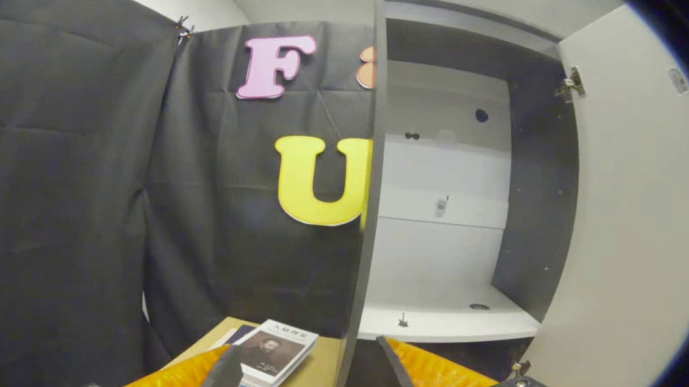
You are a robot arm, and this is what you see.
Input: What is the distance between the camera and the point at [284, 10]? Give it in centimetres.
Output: 192.4 centimetres from the camera.
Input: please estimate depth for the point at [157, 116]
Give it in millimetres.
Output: It's roughly 900 millimetres from the lens.
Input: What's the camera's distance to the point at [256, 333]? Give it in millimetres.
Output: Close to 665 millimetres.
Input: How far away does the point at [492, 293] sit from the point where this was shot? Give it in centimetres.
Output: Somewhere near 59.7 centimetres.
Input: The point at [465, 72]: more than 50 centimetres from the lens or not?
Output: Yes.
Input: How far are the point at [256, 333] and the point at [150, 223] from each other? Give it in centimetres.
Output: The distance is about 63.3 centimetres.
